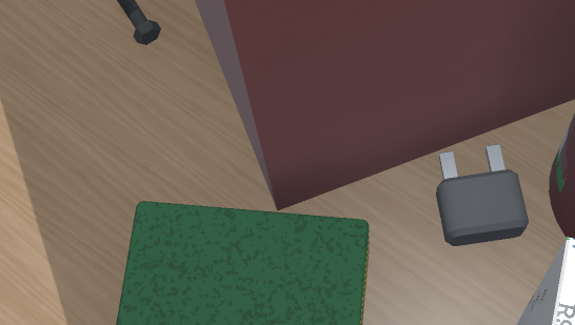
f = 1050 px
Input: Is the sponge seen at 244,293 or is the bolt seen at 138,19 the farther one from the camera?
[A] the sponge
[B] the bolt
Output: [B]
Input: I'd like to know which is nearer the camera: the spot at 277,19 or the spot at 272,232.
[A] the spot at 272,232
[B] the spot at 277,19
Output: [B]
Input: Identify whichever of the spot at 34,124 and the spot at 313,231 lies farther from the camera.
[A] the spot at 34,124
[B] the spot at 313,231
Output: [A]
